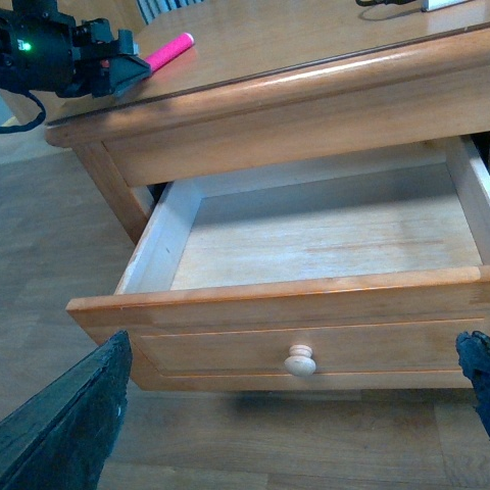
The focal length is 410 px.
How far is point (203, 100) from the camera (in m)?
0.358
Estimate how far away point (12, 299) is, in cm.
108.6
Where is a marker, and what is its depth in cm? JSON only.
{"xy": [166, 49], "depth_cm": 44.6}
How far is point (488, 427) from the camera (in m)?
0.091
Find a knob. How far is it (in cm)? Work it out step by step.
Pixel: (299, 359)
Endpoints: (300, 344), (300, 376)
Apparent size = 376 - 344 = 32 px
True size: about 2.6 cm
Distance = focal length * true size / apparent size = 410 * 2.6 / 32 = 33.3 cm
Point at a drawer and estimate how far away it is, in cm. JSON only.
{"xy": [317, 286], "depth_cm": 28.0}
